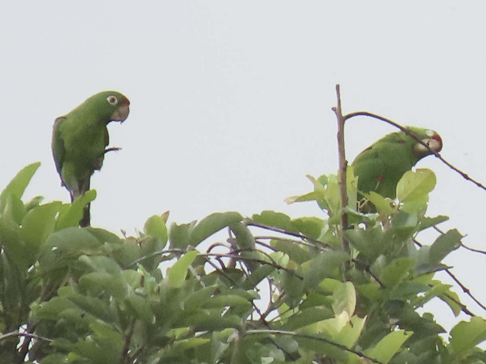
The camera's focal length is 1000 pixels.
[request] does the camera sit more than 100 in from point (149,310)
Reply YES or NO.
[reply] NO.
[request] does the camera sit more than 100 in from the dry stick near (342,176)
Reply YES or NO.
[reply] NO.
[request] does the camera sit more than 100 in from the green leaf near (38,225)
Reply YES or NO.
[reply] NO.
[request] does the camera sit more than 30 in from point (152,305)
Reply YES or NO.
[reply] YES.
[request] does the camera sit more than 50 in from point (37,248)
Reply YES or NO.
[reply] YES.
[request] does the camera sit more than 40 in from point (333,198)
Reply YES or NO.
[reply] YES.
